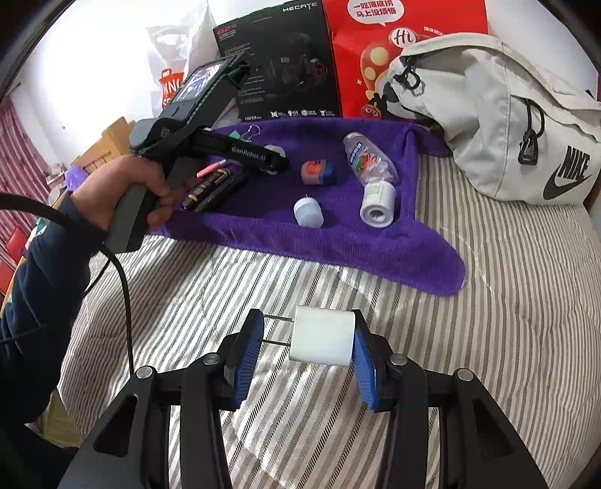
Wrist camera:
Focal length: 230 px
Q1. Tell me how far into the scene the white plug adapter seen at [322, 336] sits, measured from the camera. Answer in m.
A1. I'd estimate 0.094 m.

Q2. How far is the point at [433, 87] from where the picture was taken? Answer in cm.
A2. 16.5 cm or so.

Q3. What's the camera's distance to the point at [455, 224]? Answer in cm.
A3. 18.5 cm.

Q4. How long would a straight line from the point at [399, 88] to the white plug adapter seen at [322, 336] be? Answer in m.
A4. I get 0.289 m.

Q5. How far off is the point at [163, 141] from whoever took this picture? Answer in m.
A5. It's 0.135 m away.

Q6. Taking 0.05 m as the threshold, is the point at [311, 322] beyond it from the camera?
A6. yes

